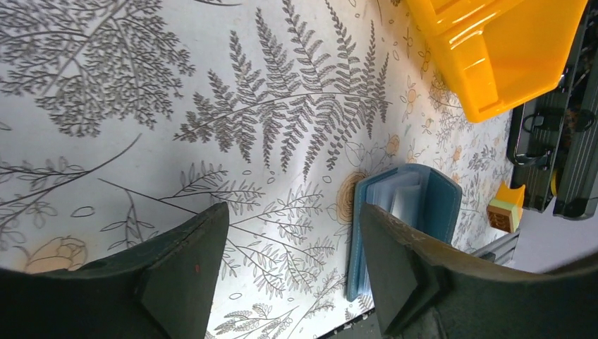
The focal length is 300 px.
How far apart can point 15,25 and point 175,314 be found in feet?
0.321

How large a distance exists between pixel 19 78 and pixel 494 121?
0.466 m

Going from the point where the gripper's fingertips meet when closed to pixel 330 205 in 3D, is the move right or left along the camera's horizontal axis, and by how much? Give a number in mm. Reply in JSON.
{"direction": "right", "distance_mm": 23}

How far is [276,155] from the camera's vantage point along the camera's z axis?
0.168m

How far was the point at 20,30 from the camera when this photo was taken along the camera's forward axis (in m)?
0.091

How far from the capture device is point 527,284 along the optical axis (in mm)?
43

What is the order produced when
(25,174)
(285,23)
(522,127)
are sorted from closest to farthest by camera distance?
(25,174), (285,23), (522,127)

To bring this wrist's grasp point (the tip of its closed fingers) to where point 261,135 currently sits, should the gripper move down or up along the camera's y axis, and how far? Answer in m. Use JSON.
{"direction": "up", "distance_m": 0.038}

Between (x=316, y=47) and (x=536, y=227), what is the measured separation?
0.747 metres

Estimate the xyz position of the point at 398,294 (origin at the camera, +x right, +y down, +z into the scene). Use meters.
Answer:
(0.031, 0.038, 0.096)

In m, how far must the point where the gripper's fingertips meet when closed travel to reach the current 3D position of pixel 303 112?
0.058

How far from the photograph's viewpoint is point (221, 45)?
0.436 feet

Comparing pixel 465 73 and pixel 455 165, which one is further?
pixel 455 165

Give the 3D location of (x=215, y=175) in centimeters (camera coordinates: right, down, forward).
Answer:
(-4.1, 0.1, 14.5)

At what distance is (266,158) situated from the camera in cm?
16.3

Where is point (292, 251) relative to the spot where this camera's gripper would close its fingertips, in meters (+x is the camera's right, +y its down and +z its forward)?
(-0.003, 0.031, 0.044)

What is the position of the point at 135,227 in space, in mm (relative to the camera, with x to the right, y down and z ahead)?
(-69, 23, 126)

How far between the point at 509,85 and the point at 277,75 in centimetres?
22.1

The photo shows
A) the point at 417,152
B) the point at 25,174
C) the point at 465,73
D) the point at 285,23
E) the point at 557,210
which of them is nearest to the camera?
the point at 25,174

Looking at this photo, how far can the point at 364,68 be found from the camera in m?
0.200

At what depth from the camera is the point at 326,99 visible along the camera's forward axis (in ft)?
0.601

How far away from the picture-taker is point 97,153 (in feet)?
0.365

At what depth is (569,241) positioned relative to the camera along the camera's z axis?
63.3cm

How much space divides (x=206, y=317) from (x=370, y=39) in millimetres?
183

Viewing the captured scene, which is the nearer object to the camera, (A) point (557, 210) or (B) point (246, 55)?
(B) point (246, 55)

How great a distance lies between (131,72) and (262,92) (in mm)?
60

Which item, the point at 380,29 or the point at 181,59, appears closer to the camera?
the point at 181,59
